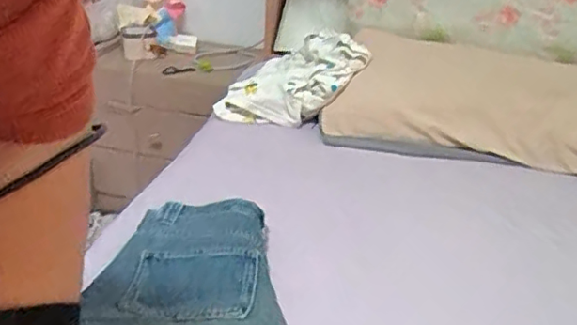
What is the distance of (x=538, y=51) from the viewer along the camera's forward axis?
1.211 metres

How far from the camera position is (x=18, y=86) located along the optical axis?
0.305m

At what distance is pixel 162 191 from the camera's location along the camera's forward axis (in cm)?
102.2

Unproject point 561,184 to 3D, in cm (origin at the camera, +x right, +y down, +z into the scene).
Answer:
(45.3, 3.7, 94.2)

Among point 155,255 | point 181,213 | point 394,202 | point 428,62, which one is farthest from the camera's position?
point 428,62

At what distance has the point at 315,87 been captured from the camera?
105.8cm

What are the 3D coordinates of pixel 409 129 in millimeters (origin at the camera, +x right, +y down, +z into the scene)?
(228, -63, 1071)

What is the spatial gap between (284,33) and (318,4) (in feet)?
0.384

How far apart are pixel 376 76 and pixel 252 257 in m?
0.654

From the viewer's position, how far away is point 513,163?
98.5 centimetres

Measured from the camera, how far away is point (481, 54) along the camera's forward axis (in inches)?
44.21

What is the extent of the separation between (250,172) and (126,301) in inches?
20.56

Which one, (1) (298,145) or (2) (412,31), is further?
(2) (412,31)

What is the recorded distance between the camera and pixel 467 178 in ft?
3.247

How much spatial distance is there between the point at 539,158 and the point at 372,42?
427mm

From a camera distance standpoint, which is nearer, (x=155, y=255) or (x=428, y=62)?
(x=155, y=255)

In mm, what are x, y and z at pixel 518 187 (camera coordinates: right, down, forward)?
(388, 42, 960)

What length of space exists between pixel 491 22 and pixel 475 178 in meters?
0.404

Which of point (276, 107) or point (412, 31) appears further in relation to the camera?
point (412, 31)

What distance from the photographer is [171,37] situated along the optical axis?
1505 mm

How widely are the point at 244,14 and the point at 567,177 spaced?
2.809 feet

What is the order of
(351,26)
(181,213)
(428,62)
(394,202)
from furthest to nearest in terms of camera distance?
(351,26) → (428,62) → (394,202) → (181,213)

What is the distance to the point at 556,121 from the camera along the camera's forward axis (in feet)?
3.254
